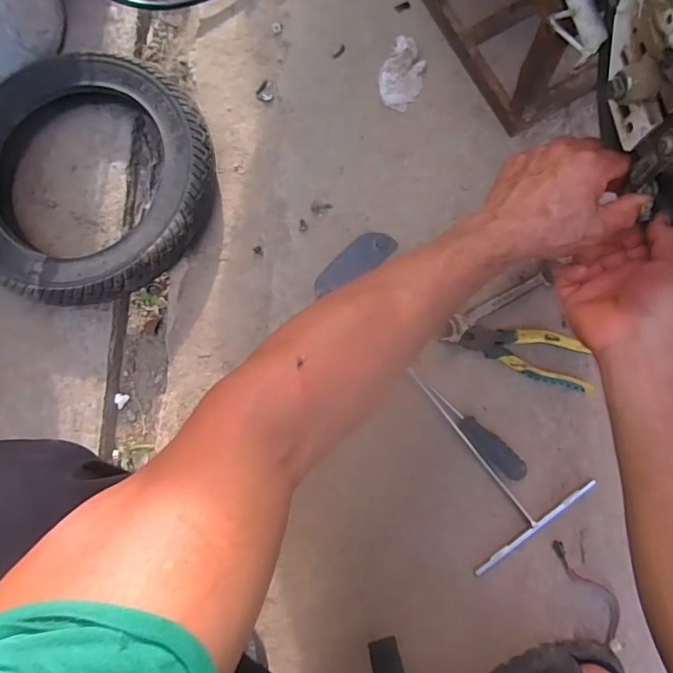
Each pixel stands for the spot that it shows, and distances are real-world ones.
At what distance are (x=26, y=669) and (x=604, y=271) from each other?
435 millimetres

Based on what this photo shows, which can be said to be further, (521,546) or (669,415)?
(521,546)

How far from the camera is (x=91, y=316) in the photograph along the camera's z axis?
0.660m

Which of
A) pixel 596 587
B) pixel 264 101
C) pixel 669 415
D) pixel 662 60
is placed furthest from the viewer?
pixel 264 101

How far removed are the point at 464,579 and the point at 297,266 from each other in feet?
1.523

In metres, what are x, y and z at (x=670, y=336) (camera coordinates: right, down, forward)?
(0.249, 0.000, 0.319)

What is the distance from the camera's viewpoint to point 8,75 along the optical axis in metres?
0.667

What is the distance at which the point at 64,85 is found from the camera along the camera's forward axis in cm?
66.0

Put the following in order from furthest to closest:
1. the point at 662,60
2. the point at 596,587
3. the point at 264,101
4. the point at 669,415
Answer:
the point at 264,101 > the point at 596,587 > the point at 669,415 > the point at 662,60

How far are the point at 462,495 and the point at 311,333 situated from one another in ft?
1.304

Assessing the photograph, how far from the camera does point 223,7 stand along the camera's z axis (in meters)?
0.697

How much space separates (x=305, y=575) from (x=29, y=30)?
85.6 cm

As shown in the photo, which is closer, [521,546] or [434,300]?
[434,300]

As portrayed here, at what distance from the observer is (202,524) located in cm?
20.1

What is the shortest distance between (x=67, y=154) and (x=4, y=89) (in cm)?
11.3

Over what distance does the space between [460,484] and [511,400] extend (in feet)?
0.418

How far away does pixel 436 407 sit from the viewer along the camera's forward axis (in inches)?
22.77

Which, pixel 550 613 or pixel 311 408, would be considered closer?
pixel 311 408

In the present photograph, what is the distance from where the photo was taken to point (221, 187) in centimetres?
67.0

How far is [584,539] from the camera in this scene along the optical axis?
1.812ft

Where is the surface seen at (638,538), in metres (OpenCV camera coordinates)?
(0.216, 0.144, 0.313)

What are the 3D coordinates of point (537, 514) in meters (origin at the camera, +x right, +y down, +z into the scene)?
(0.254, 0.223, 0.558)

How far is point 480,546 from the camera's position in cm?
56.7
